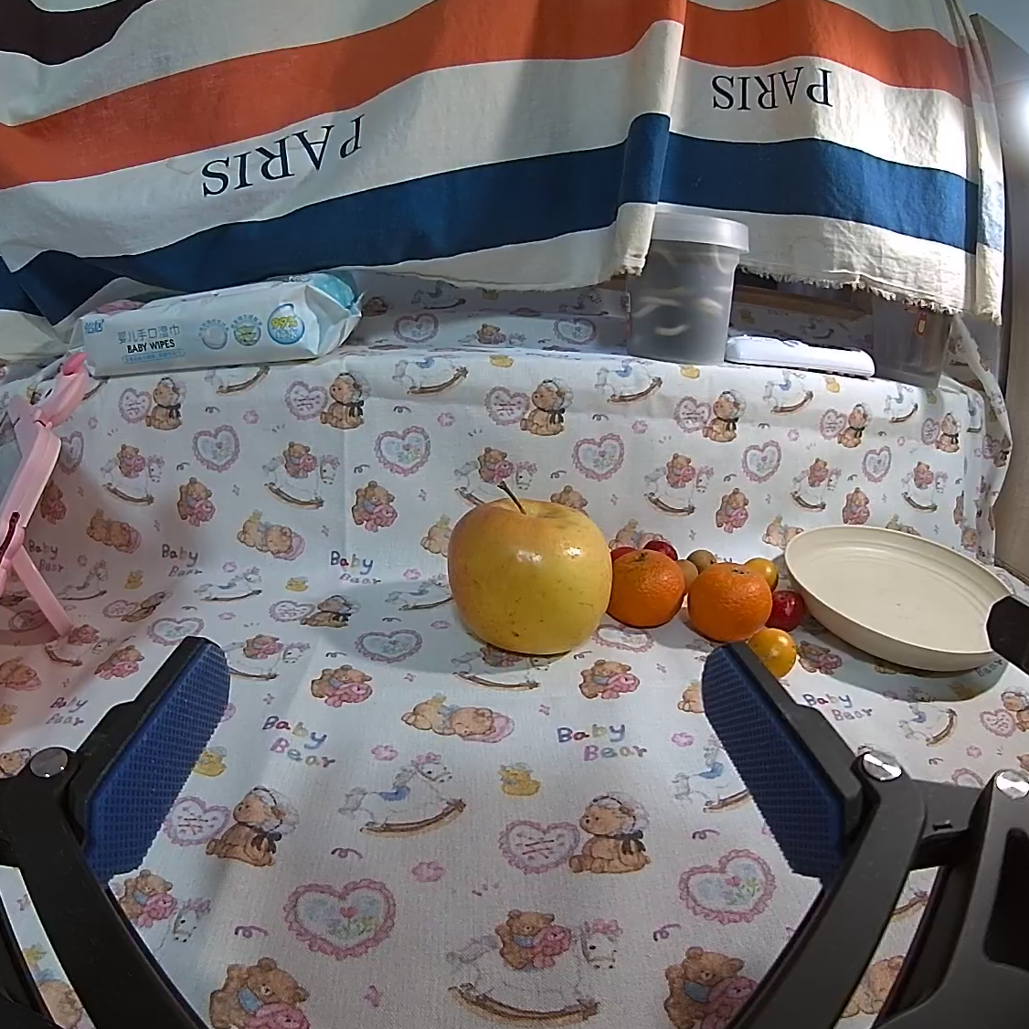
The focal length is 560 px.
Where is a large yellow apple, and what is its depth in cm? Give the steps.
Pixel: (527, 564)
Edge pixels: (448, 564), (609, 589)
Apparent span = sqrt((609 - 448)**2 + (589 - 564)**2) = 163 px
Real span ~ 8.5 cm
Distance = focal length * real span / apparent span = 560 * 8.5 / 163 = 29.2 cm
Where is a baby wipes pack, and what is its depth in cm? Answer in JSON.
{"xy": [304, 316], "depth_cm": 33.8}
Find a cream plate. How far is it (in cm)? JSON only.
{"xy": [903, 597], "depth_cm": 30.3}
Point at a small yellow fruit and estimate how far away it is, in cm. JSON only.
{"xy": [771, 646], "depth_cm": 24.6}
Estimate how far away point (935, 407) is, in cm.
37.1
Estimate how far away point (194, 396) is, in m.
0.35
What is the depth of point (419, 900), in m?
0.15
